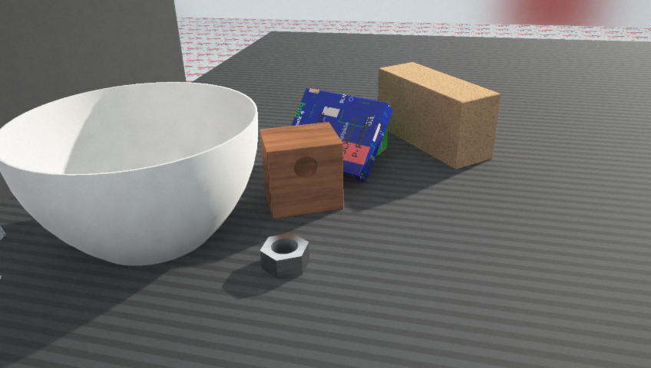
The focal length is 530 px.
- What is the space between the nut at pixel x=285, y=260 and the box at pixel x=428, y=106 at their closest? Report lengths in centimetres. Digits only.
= 20.8
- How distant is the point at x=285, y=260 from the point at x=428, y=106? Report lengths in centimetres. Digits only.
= 25.7
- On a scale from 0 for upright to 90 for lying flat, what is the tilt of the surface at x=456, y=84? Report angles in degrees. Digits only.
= 90
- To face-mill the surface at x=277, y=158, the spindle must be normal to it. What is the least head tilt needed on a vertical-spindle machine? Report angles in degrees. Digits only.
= 90
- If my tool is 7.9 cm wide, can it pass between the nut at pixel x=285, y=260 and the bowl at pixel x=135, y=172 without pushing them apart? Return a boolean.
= False
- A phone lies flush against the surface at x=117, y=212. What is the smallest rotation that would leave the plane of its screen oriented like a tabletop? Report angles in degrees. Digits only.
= 77
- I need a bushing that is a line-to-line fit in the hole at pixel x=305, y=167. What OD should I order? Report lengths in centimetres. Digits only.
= 2.0
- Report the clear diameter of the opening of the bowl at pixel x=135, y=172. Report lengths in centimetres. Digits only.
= 18.7
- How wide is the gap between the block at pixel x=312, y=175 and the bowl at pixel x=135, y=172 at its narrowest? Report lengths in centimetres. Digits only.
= 0.9
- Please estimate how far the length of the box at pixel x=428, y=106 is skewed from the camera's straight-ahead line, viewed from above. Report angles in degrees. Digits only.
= 28
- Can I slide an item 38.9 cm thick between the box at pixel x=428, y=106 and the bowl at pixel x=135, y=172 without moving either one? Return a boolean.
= False
